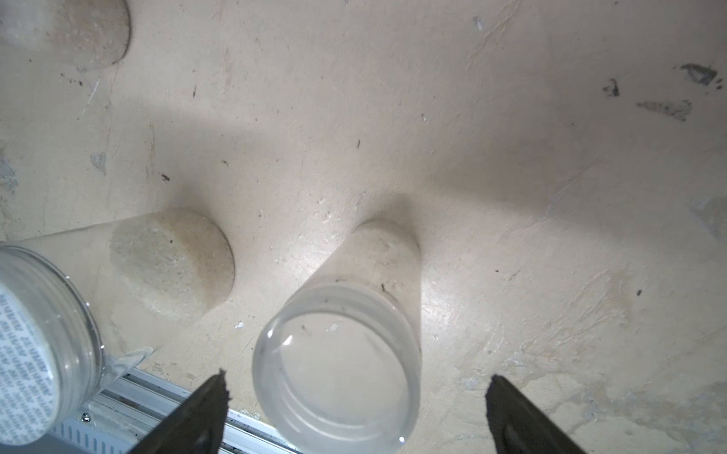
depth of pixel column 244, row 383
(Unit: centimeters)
24.8 cm.
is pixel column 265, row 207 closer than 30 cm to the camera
Yes.
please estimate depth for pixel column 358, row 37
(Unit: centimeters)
17.7 cm.
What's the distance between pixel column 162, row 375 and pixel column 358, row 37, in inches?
12.4 in.
